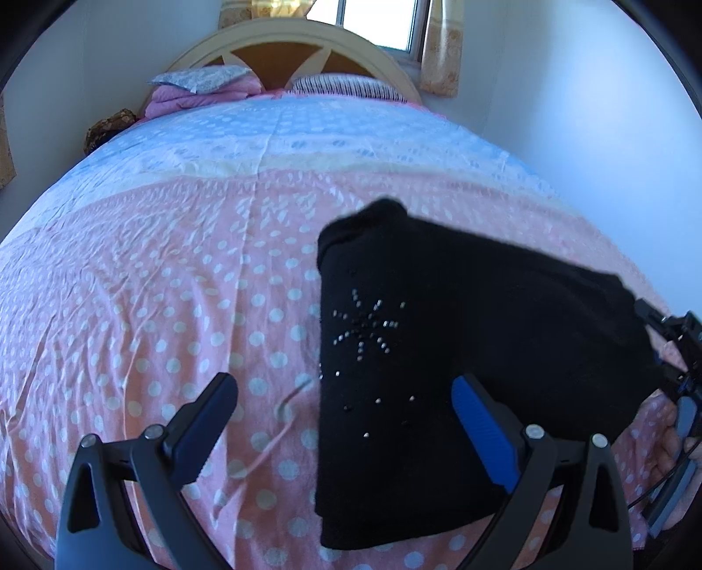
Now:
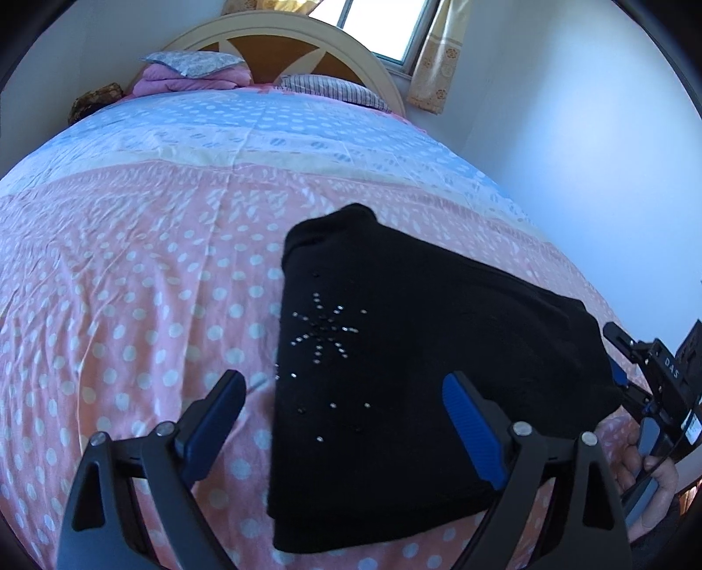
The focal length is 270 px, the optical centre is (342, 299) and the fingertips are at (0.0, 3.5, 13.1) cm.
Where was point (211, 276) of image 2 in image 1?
[248, 283]
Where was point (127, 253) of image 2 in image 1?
[162, 270]
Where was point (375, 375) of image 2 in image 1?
[421, 368]
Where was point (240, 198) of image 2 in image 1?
[269, 204]
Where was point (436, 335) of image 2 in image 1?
[479, 323]
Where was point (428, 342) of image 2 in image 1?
[472, 331]
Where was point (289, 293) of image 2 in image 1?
[327, 293]
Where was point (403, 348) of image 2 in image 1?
[448, 339]
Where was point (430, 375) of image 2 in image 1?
[475, 363]
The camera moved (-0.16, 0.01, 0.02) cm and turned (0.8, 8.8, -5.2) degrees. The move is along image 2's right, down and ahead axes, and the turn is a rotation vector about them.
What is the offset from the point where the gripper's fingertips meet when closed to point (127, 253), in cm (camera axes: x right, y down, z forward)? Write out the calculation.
Same point in image 1: (162, 270)
Lens distortion: too large to triangulate
Depth ≈ 16.6 cm
Right of the camera ≈ -17.6 cm
Down from the camera ≈ -3.7 cm
Offset = (right, down, depth) − fingertips = (-17.6, -3.7, 16.6) − (0.0, 3.5, 13.1) = (-17.6, -7.2, 3.5) cm
Would the fingertips close on that exact spot? no
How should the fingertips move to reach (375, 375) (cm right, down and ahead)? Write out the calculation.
Same point in image 1: (421, 368)
Lens distortion: small
Corrected for the turn = (421, 368) rotated by (-0.8, -8.8, 5.2) degrees = (371, 375)
Parallax in x = 371 − 375 = -4 px, too small to triangulate
Depth ≈ 13.2 cm
Right of the camera ≈ 1.7 cm
Down from the camera ≈ 3.9 cm
Offset = (right, down, depth) − fingertips = (1.7, 3.9, 13.2) − (0.0, 3.5, 13.1) = (1.7, 0.4, 0.1) cm
Would the fingertips close on that exact spot? yes
